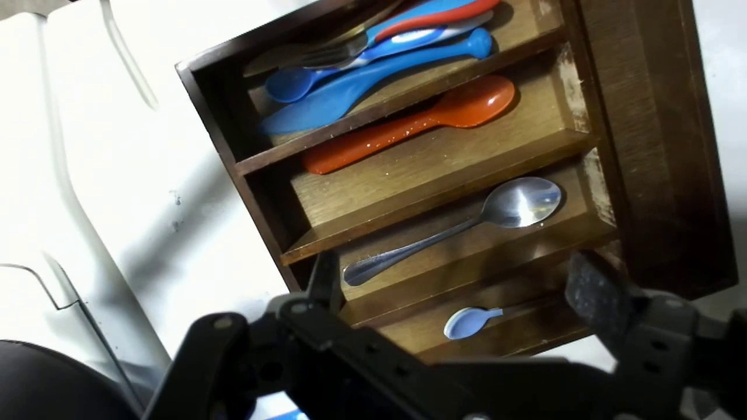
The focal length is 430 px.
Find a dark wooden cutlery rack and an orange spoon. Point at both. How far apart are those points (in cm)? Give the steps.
Dark wooden cutlery rack: at (662, 146), depth ≈ 31.5 cm
Orange spoon: at (475, 104), depth ≈ 30.6 cm
Difference across the image ≈ 14.2 cm
Depth difference = 31.5 - 30.6 = 0.9 cm
Distance = √(difference across the image² + depth difference²) = √(14.2² + 0.9²) = 14.2 cm
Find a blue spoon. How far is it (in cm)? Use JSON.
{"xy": [290, 85], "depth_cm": 30.0}
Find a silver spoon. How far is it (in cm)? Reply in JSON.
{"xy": [521, 203], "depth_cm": 33.0}
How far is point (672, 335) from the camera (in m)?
0.096
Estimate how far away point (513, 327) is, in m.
0.359
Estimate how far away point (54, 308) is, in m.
0.344
